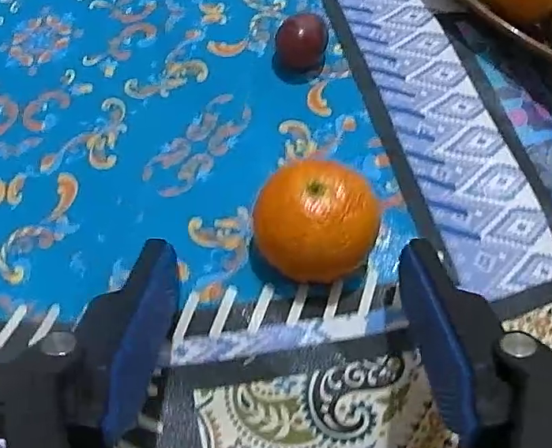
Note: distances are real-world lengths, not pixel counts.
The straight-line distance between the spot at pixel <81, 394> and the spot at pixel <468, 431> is 2.5 inches.
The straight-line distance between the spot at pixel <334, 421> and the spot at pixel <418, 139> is 3.9 inches.
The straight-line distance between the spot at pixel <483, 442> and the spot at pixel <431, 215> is 3.5 inches.
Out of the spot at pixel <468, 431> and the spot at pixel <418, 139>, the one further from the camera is the spot at pixel <418, 139>.
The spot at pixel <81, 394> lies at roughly 3.0 inches from the camera.
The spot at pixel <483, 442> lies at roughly 2.7 inches from the camera.
